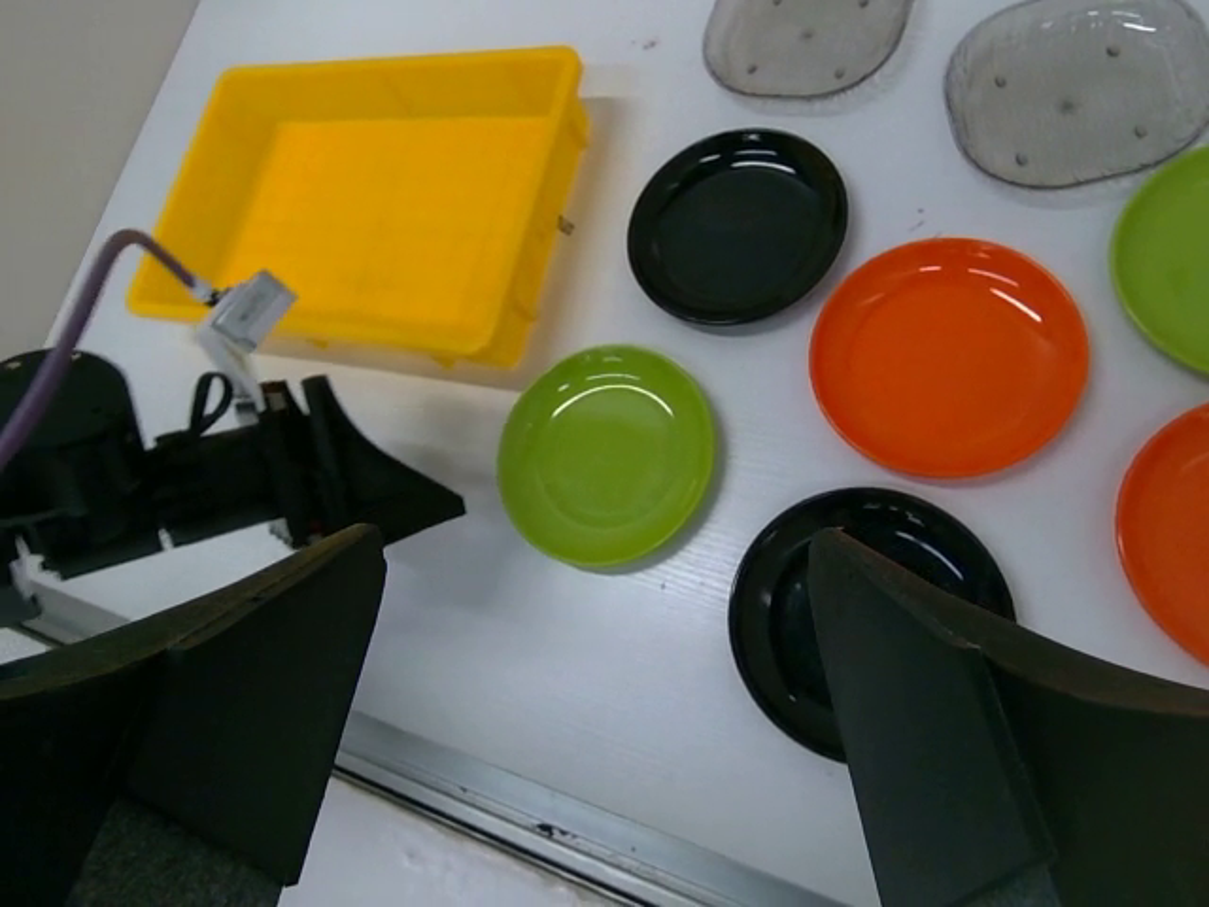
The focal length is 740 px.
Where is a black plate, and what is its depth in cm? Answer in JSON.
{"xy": [741, 222], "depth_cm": 51.1}
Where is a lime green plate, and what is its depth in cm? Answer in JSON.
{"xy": [607, 448], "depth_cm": 49.8}
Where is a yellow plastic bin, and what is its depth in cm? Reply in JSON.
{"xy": [397, 188], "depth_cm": 63.5}
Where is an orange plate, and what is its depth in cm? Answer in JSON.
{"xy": [951, 344], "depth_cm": 44.4}
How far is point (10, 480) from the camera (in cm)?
31.2
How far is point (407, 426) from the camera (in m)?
0.562
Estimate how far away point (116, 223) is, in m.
0.759
